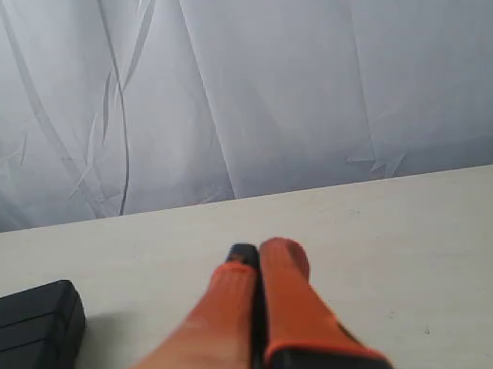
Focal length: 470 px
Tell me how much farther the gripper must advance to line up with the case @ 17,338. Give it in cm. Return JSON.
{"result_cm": 24.6}
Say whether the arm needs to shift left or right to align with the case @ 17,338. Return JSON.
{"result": "left"}
